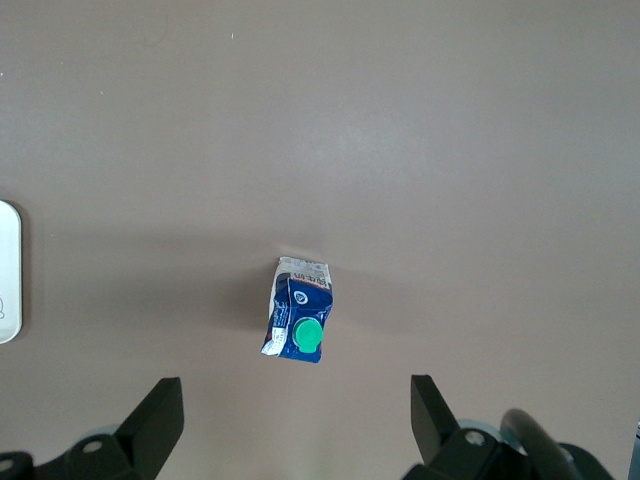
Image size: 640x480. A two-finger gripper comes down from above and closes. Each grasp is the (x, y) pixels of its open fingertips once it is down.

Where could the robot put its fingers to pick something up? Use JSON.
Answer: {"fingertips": [[264, 310], [331, 327]]}

